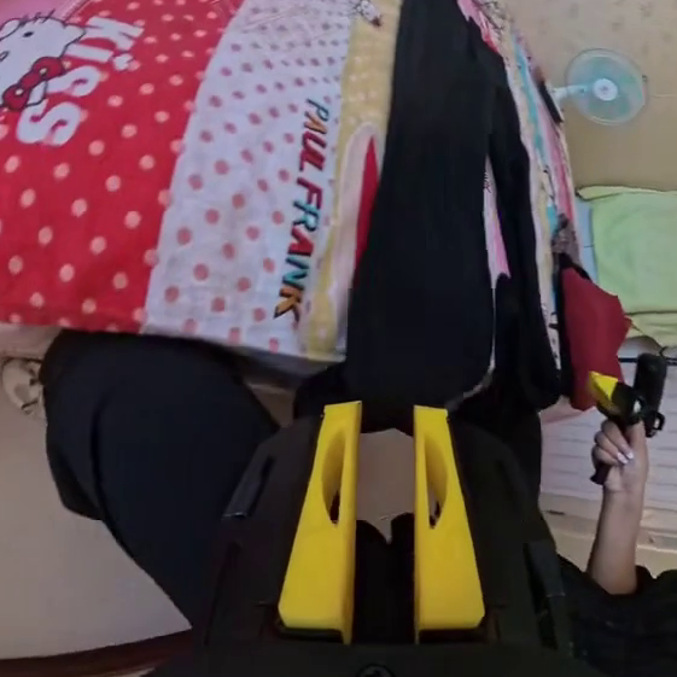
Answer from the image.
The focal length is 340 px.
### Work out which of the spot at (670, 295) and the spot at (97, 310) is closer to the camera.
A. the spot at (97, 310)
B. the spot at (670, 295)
A

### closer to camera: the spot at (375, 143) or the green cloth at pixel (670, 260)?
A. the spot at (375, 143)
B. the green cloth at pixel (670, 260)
A

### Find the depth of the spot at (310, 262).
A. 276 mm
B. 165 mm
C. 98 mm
A

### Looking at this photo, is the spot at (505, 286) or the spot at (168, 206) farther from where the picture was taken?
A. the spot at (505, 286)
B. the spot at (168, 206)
A

